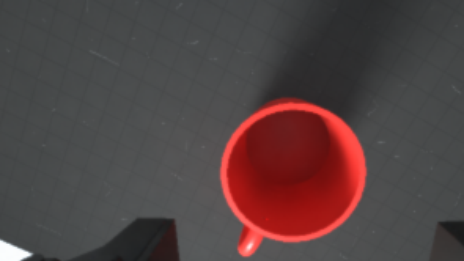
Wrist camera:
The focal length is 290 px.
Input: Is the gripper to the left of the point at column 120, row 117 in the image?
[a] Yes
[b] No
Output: b
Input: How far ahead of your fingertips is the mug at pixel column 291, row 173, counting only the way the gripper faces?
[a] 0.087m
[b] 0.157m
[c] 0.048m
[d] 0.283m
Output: b
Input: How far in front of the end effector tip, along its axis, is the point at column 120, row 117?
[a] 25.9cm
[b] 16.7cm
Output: b
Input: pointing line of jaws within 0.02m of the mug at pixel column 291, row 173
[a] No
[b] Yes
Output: a
